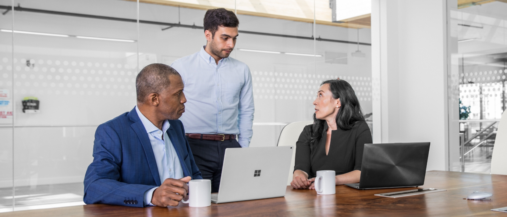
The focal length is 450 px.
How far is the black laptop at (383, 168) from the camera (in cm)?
194.7
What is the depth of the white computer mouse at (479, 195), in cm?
167.9
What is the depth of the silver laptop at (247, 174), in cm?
166.6
